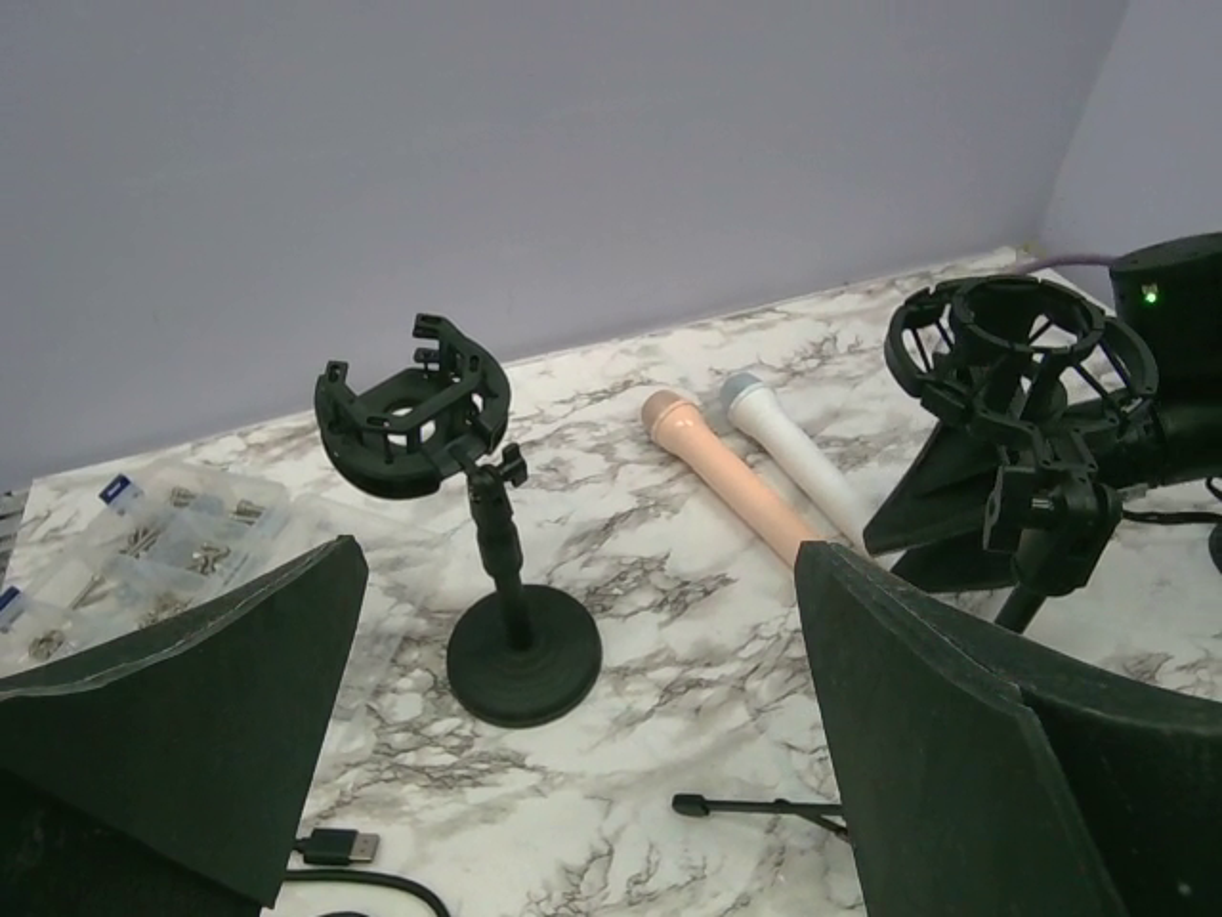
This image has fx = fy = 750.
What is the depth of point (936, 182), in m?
0.825
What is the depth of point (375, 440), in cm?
39.6
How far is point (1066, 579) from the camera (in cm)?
23.4
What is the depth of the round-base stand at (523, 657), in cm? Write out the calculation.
True size ≈ 10.6 cm
Endpoints: (449, 677), (599, 637)
Size in pixels = √((599 - 449)² + (677 - 637)²) = 155 px
Distance from the camera = focal length × true size / size in pixels = 750 × 10.6 / 155 = 51.3 cm
